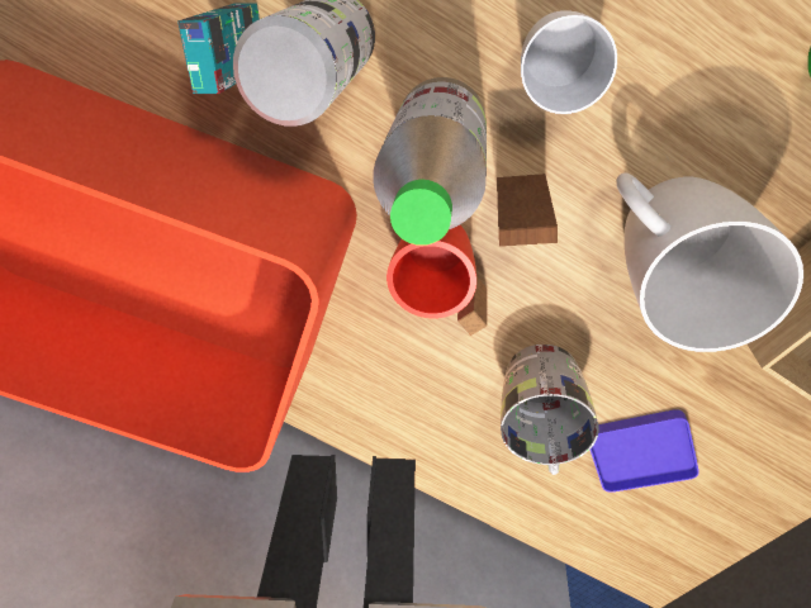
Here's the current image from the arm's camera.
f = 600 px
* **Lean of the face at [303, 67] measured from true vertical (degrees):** 90
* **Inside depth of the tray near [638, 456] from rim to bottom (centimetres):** 1
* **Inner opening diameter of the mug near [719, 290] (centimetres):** 9
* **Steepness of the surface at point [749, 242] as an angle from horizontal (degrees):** 83
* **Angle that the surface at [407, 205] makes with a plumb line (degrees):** 90
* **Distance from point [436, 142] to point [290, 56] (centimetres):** 8
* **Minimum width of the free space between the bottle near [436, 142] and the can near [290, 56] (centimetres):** 4
